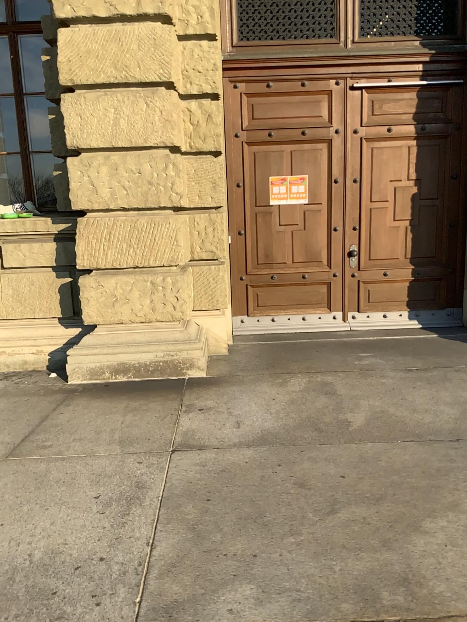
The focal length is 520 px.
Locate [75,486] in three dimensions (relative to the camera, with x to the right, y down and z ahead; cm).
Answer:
(-86, 100, 283)

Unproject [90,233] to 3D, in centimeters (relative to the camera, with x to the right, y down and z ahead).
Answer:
(-125, -62, 451)

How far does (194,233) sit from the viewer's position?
480cm

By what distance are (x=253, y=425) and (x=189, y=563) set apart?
1.41m

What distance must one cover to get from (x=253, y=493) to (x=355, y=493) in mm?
527

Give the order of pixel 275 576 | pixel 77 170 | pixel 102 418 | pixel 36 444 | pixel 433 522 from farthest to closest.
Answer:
pixel 77 170
pixel 102 418
pixel 36 444
pixel 433 522
pixel 275 576

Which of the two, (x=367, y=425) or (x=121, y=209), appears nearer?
(x=367, y=425)

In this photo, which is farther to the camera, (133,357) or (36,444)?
(133,357)

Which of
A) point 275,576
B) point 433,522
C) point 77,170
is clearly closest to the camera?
point 275,576

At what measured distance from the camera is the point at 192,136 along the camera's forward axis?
4.79 m

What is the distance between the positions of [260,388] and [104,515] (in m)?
1.91

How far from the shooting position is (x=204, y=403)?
3.96 m

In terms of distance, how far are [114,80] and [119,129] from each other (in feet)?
1.26

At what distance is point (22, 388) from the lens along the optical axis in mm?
4367

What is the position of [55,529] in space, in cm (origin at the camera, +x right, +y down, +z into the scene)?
(-84, 108, 246)

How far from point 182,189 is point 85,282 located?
46.9 inches

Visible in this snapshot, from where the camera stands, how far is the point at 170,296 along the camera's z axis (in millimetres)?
4586

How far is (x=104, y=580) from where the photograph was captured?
2.11 meters

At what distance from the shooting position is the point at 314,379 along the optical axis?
4.38 meters

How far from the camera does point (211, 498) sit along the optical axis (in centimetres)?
267

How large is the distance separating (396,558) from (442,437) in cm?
121

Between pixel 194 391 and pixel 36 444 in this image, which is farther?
pixel 194 391

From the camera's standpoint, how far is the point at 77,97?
425cm
